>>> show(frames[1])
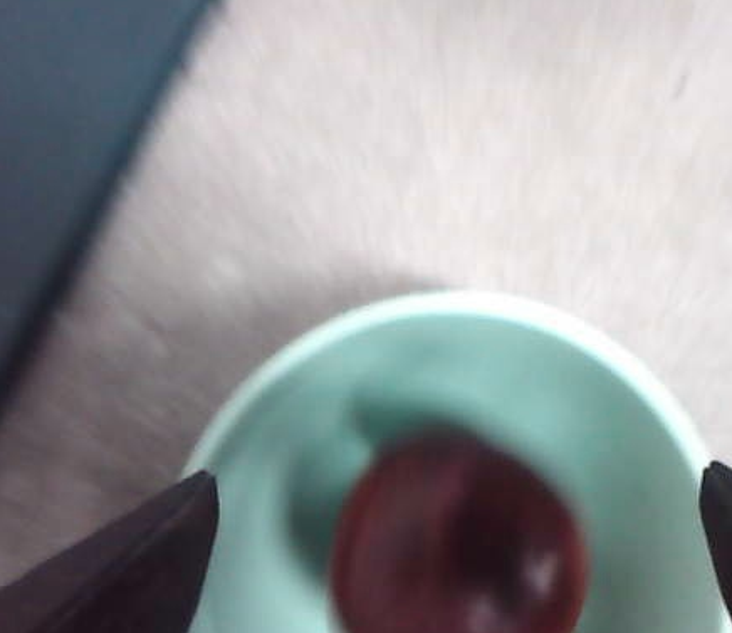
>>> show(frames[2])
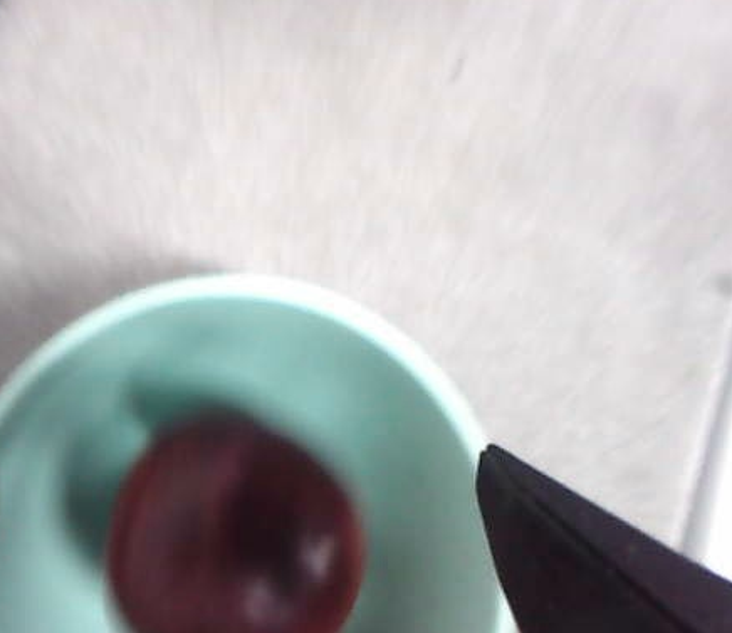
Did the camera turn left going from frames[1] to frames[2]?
no
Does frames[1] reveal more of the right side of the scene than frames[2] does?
no
